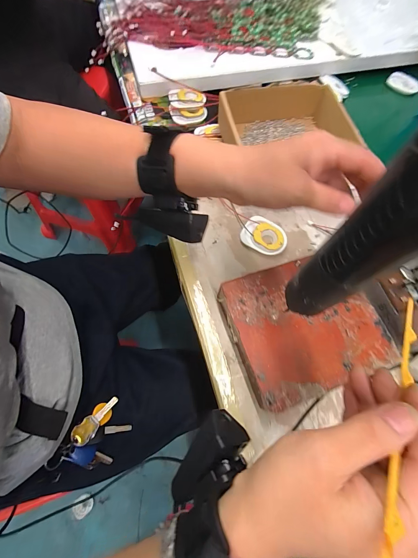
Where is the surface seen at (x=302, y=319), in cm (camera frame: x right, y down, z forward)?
(9.3, 4.0, 26.7)

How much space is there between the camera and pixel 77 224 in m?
0.971

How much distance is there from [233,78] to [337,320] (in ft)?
1.357

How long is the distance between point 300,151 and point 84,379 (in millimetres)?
420

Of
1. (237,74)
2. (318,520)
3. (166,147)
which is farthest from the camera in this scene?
(237,74)

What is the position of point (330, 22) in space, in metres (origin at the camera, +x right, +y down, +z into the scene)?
(0.229, -0.483, 0.483)

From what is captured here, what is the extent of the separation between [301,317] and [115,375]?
0.322 meters

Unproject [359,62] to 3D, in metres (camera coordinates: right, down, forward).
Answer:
(0.273, -0.394, 0.470)

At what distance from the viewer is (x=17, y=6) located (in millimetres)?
528

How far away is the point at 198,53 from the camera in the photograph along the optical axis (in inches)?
17.15

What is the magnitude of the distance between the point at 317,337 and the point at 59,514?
564 millimetres

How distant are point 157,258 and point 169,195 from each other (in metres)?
0.453

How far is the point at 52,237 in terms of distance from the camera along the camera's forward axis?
114.7 cm

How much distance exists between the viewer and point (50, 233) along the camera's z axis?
114.1 centimetres

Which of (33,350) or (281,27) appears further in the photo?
(281,27)

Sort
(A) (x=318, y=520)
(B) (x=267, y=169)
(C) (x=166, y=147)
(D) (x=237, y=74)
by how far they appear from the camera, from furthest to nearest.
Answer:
(D) (x=237, y=74) → (C) (x=166, y=147) → (B) (x=267, y=169) → (A) (x=318, y=520)

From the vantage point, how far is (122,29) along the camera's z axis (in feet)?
1.482

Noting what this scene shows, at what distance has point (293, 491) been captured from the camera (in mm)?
130

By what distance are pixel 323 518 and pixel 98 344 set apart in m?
0.394

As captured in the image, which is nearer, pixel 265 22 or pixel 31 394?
pixel 31 394

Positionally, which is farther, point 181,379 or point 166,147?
point 181,379

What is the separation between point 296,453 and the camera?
13.7 centimetres

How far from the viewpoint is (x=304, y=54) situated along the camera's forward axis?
1.479ft
